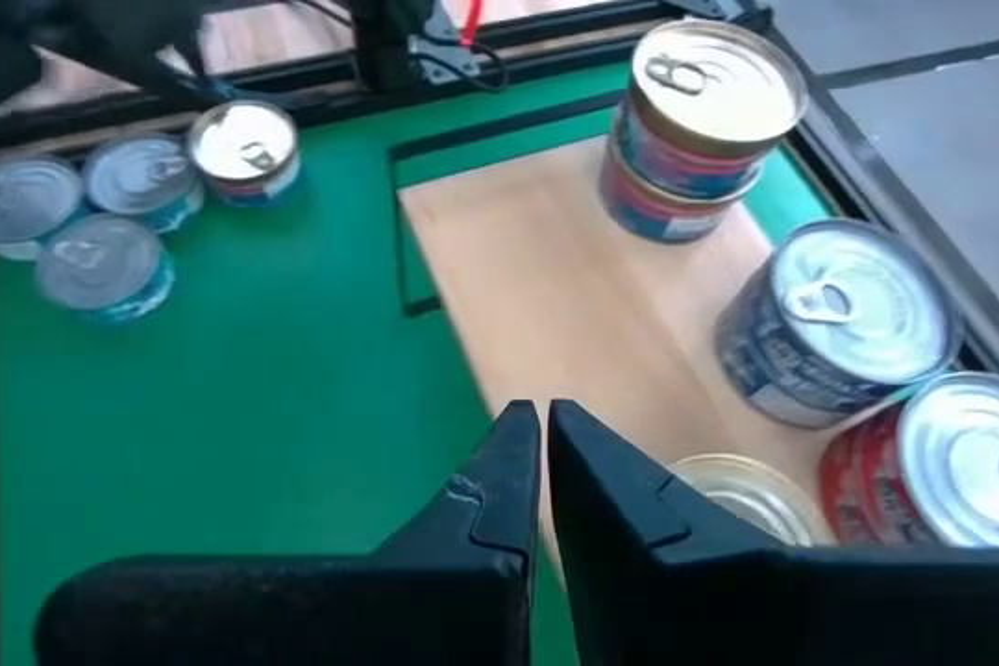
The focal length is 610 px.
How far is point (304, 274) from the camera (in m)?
0.503
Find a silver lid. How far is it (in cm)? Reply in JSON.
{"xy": [866, 306], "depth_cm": 27.6}
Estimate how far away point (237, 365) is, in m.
0.462
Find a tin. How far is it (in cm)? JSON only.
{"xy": [21, 200], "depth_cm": 46.7}
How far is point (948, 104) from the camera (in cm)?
202.7
